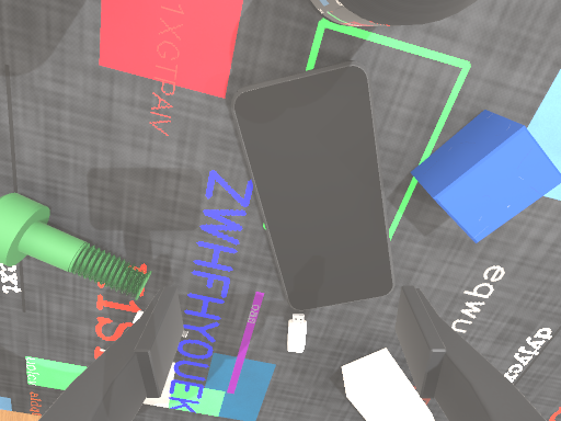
The spot at pixel (x=388, y=333) vs the bolt near (x=59, y=247): how much deeper into the scene is the first? 2.4 inches.
Taking 15 inches as the threshold, is the plug near (x=297, y=333) beyond it from the camera? No.
which one closer to camera, the spot at pixel (x=347, y=209) or the block near (x=488, y=173)? The block near (x=488, y=173).
